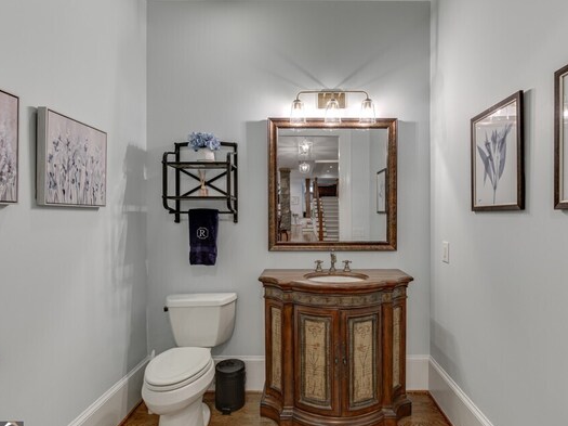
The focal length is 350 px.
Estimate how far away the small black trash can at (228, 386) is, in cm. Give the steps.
Endpoints: (229, 358), (229, 414)
Actual size ≈ 36.4 cm
Size in the image = 414 - 358 = 56 px
Depth = focal length · actual size / size in the image = 350 · 36.4 / 56 = 227.5 cm
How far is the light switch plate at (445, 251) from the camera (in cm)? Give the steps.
Endpoints: (445, 240), (445, 263)
Actual size ≈ 14.5 cm
Size in the image = 263 - 240 = 23 px
Depth = focal length · actual size / size in the image = 350 · 14.5 / 23 = 220.7 cm
